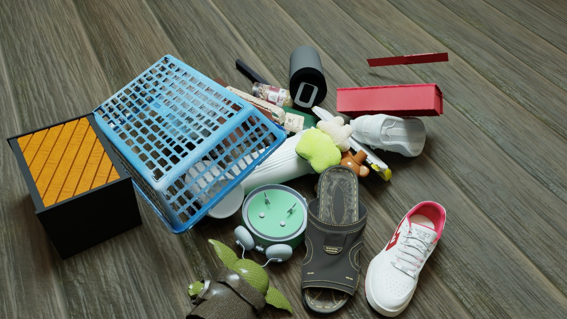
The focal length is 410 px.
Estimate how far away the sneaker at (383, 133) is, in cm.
89.4
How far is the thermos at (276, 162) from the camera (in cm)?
83.1
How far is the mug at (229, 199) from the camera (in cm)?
75.3
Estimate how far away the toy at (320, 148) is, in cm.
78.6
